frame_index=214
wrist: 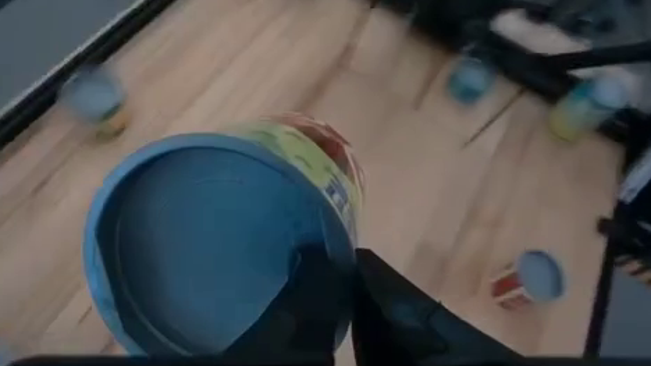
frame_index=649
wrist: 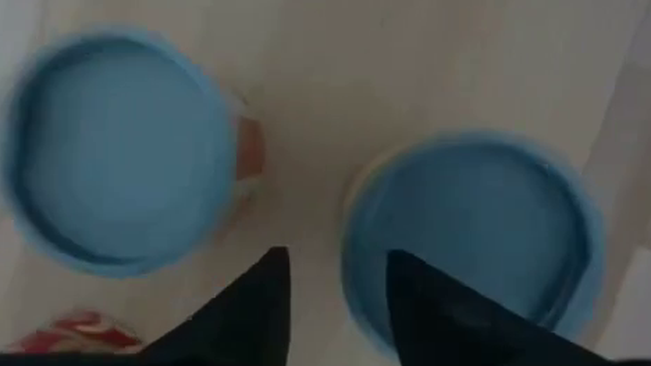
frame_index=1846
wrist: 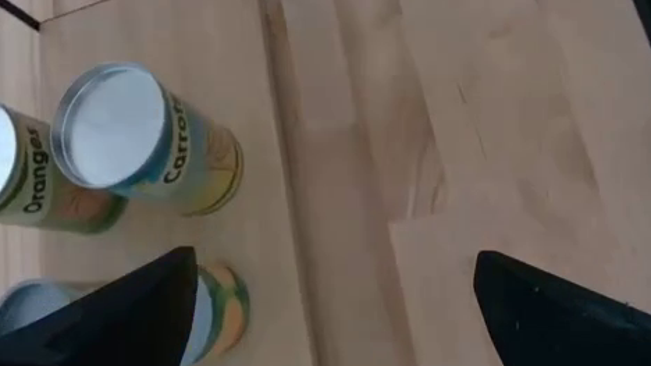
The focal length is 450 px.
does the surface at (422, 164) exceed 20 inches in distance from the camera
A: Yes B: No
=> B
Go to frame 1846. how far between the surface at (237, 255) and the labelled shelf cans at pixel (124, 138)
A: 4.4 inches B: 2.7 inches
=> A
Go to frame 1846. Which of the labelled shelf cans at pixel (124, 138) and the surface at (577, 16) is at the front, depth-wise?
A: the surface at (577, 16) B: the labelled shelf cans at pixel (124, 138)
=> B
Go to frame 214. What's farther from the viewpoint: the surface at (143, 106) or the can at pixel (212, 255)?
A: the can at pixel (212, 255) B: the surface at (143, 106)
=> B
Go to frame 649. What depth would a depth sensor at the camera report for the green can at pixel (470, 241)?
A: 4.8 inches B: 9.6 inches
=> A
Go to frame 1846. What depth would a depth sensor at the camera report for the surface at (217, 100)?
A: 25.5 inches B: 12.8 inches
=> B
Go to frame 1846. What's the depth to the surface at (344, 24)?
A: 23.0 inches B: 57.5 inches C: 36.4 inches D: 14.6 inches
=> D
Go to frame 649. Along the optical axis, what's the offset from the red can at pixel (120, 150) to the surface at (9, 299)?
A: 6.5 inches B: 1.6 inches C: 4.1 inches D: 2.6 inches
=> C
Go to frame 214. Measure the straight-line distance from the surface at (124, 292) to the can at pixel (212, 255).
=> 1.1 inches.
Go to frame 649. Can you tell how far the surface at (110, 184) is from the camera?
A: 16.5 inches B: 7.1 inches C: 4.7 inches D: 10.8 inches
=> C
